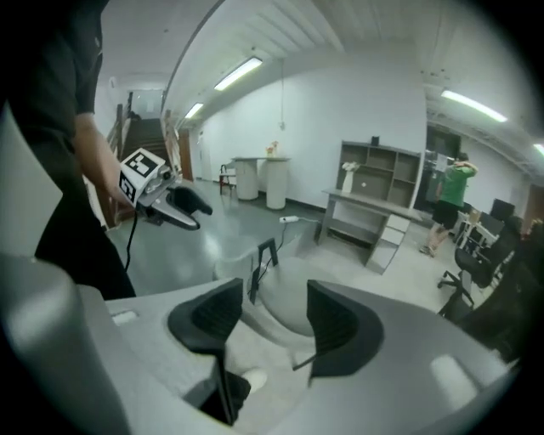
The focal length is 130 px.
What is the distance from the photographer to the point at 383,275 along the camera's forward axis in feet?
3.557

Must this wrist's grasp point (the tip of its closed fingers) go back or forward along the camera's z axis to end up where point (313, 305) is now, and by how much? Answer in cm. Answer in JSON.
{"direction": "back", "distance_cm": 2.4}

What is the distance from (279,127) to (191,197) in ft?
7.199

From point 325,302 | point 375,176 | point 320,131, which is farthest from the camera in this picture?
point 320,131

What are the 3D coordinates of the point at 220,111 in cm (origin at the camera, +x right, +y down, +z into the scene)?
(-141.0, -283.5, 273.6)

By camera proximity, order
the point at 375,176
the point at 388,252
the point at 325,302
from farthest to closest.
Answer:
the point at 375,176 → the point at 388,252 → the point at 325,302

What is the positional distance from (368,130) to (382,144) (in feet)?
0.765

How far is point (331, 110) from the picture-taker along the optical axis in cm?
131.2

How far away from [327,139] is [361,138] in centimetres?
44.1

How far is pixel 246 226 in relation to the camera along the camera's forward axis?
144.4 cm

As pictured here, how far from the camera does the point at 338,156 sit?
1474mm

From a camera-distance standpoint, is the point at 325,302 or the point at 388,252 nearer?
the point at 325,302

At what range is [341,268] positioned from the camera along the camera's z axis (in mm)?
1239

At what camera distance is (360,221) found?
1463 millimetres

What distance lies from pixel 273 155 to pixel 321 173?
2.886 feet

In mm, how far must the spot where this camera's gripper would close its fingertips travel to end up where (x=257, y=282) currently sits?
647

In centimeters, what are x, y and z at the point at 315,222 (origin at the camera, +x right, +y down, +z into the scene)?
(55.2, 7.0, 160.1)

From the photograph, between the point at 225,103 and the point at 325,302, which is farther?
the point at 225,103

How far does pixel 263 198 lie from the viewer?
2.432 m

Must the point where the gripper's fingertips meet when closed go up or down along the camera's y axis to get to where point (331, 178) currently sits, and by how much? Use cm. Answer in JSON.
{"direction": "up", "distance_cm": 57.6}

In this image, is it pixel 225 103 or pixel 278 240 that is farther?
pixel 225 103

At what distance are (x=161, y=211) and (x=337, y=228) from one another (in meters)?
1.700

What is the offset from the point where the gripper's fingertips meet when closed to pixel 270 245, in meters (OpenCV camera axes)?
(-0.004, 0.092, 0.537)

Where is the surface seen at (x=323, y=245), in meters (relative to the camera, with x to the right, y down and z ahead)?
(0.671, 0.378, 1.617)

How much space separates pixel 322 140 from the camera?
1.536m

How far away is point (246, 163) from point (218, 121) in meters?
2.257

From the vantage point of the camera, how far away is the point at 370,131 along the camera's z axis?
3.662ft
